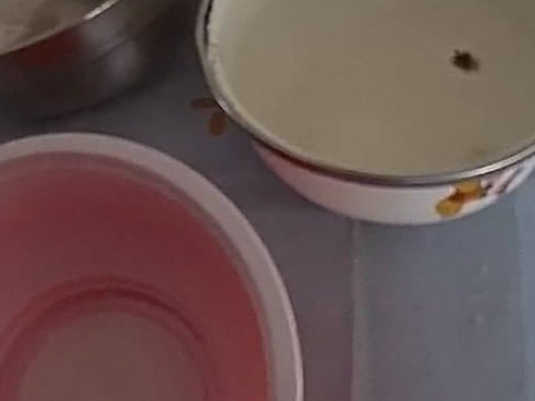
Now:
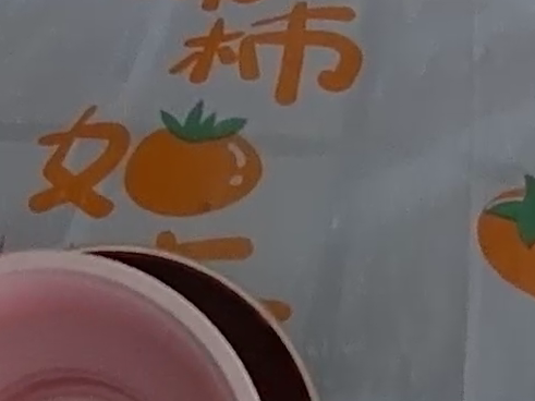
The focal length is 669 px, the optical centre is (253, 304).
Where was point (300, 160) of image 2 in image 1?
out of view
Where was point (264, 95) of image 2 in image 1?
out of view
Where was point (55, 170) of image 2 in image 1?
out of view
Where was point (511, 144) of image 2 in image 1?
out of view
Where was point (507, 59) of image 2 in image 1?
out of view
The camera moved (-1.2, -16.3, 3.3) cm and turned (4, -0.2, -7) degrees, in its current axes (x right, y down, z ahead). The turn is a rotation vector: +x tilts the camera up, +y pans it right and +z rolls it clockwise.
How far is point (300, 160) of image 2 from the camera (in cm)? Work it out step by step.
Match in image 1: out of view, so can't triangulate
Estimated depth ≈ 26.3 cm
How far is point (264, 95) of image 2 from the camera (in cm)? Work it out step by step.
Match in image 1: out of view, so can't triangulate
Estimated depth ≈ 28.0 cm
